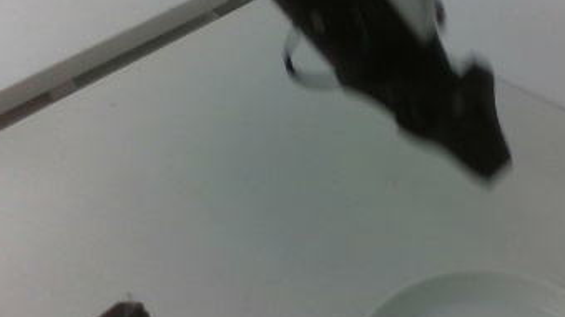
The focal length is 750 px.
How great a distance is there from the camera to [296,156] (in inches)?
26.20

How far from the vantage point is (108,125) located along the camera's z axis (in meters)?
0.723

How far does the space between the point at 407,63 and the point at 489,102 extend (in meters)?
0.044

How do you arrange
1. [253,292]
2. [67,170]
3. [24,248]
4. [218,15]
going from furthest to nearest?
[218,15] > [67,170] > [24,248] > [253,292]

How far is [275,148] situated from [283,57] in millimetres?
145

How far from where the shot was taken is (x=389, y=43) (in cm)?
35.9

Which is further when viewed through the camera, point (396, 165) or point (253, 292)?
point (396, 165)

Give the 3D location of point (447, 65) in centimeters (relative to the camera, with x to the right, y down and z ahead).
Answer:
(8.2, -4.6, 36.8)

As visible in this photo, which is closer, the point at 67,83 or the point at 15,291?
the point at 15,291

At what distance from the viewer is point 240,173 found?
65.5cm

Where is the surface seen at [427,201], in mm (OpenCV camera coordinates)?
(119, 36, 610)

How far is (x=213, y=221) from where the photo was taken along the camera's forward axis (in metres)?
0.615

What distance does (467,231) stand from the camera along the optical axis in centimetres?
58.3

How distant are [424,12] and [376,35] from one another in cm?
2.6

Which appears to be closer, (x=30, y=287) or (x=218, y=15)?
(x=30, y=287)

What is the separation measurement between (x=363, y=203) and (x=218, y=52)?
274mm

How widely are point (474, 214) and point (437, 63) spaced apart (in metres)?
0.261

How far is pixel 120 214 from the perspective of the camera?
631mm

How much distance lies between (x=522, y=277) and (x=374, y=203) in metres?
0.136

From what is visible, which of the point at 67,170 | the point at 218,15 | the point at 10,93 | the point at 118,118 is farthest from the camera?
the point at 218,15

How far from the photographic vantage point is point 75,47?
2.675 ft

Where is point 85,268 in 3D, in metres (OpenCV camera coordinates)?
(-0.151, 0.084, 0.590)

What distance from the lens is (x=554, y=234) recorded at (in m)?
0.572
